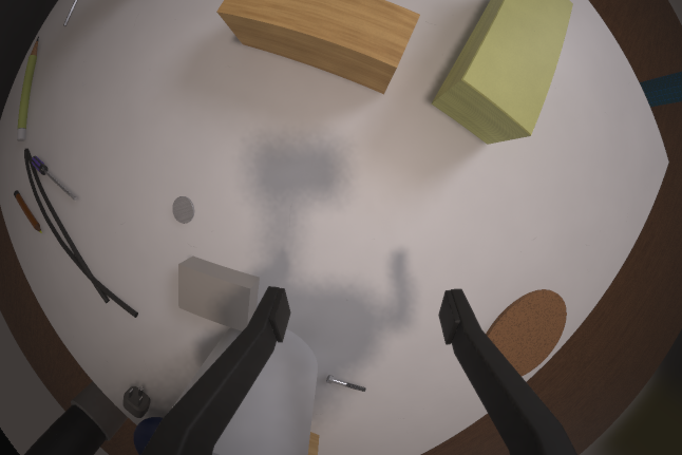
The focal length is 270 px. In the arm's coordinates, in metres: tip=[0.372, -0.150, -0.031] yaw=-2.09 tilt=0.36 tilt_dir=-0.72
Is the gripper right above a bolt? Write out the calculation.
Bolt: at (344, 383)
Spot straight below the gripper: (357, 256)
Error right in the picture ≈ -0.009 m
Error up in the picture ≈ -0.103 m
Picture right, in the arm's axes = (cos(yaw), sin(yaw)) = (cos(-2.09), sin(-2.09)) = (-0.496, -0.868)
Picture up, in the arm's axes = (-sin(yaw), cos(yaw)) = (0.868, -0.496)
Move = error right × picture right + error up × picture up = -0.009 × (-0.496, -0.868) + (-0.103) × (0.868, -0.496) = (-0.085, 0.059) m
New position = tip + move = (0.372, -0.150) + (-0.085, 0.059) = (0.287, -0.091) m
Distance to move = √((-0.085)² + 0.059²) = 0.103 m
Lined up (within 0.02 m)? 0.103 ≥ 0.02, so no
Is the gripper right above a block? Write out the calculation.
Block: at (218, 292)
Spot straight below the gripper: (357, 256)
Error right in the picture ≈ -0.087 m
Error up in the picture ≈ -0.022 m
Picture right, in the arm's axes = (cos(yaw), sin(yaw)) = (cos(-2.09), sin(-2.09)) = (-0.496, -0.868)
Picture up, in the arm's axes = (-sin(yaw), cos(yaw)) = (0.868, -0.496)
Move = error right × picture right + error up × picture up = -0.087 × (-0.496, -0.868) + (-0.022) × (0.868, -0.496) = (0.024, 0.086) m
New position = tip + move = (0.372, -0.150) + (0.024, 0.086) = (0.396, -0.064) m
Distance to move = √(0.024² + 0.086²) = 0.089 m
Lined up (within 0.02 m)? 0.089 ≥ 0.02, so no
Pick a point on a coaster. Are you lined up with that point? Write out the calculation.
Coaster: at (529, 328)
Spot straight below the gripper: (357, 256)
Error right in the picture ≈ 0.143 m
Error up in the picture ≈ -0.073 m
Picture right, in the arm's axes = (cos(yaw), sin(yaw)) = (cos(-2.09), sin(-2.09)) = (-0.496, -0.868)
Picture up, in the arm's axes = (-sin(yaw), cos(yaw)) = (0.868, -0.496)
Move = error right × picture right + error up × picture up = 0.143 × (-0.496, -0.868) + (-0.073) × (0.868, -0.496) = (-0.134, -0.088) m
New position = tip + move = (0.372, -0.150) + (-0.134, -0.088) = (0.238, -0.238) m
Distance to move = √((-0.134)² + (-0.088)²) = 0.160 m
Lined up (within 0.02 m)? 0.160 ≥ 0.02, so no
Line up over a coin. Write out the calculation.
Coin: at (183, 209)
Spot straight below the gripper: (357, 256)
Error right in the picture ≈ -0.118 m
Error up in the picture ≈ 0.027 m
Picture right, in the arm's axes = (cos(yaw), sin(yaw)) = (cos(-2.09), sin(-2.09)) = (-0.496, -0.868)
Picture up, in the arm's axes = (-sin(yaw), cos(yaw)) = (0.868, -0.496)
Move = error right × picture right + error up × picture up = -0.118 × (-0.496, -0.868) + 0.027 × (0.868, -0.496) = (0.082, 0.089) m
New position = tip + move = (0.372, -0.150) + (0.082, 0.089) = (0.454, -0.061) m
Distance to move = √(0.082² + 0.089²) = 0.121 m
Already lined up (within 0.02 m)? 0.121 ≥ 0.02, so no
